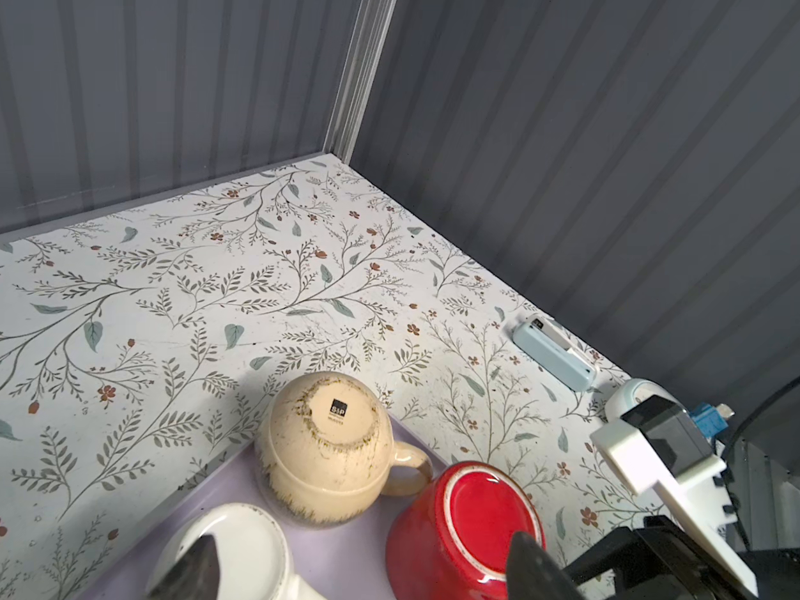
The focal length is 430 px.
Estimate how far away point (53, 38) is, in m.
0.380
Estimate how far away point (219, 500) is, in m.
0.318
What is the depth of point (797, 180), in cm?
45.6
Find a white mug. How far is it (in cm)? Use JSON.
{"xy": [261, 594], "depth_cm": 20.0}
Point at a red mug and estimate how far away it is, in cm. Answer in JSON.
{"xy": [448, 541], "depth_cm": 26.6}
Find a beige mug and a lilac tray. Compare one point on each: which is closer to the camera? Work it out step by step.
Beige mug: at (329, 450), depth ≈ 27.6 cm
Lilac tray: at (337, 557), depth ≈ 31.8 cm
Depths: 27.6 < 31.8
Answer: beige mug
